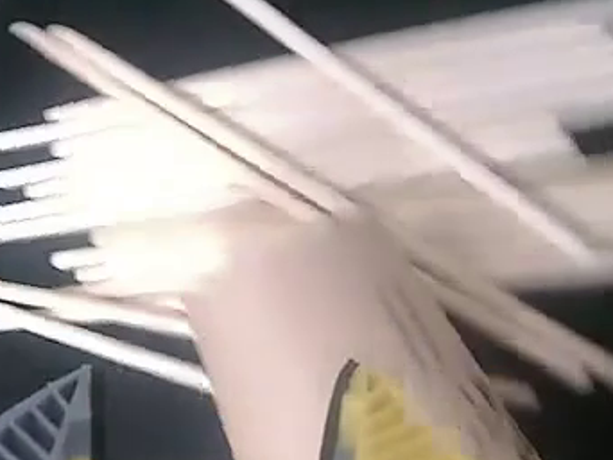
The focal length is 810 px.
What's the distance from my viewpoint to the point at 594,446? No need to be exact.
22 centimetres

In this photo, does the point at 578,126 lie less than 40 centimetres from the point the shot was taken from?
yes

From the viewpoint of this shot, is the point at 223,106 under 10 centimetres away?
no

